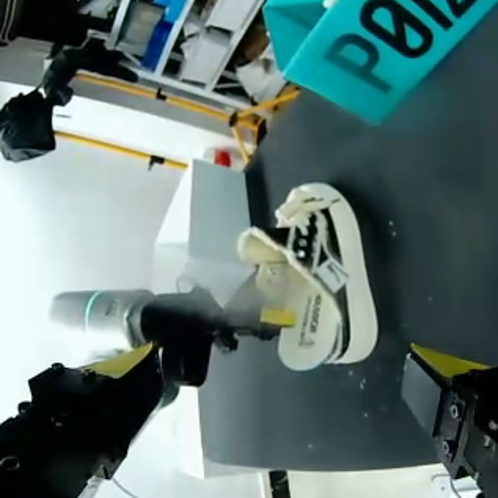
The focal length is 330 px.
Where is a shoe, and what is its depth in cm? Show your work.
Position in the image: (308, 259)
Endpoints: (268, 298), (363, 260)
Apparent size = √((363 − 268)² + (298 − 260)²) = 102 px
Actual size ≈ 12.4 cm
Distance from the camera = focal length × actual size ÷ apparent size = 330 × 12.4 ÷ 102 = 40.1 cm
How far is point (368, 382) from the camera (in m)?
0.350
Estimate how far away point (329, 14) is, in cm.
28.8
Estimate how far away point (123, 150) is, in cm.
156.1
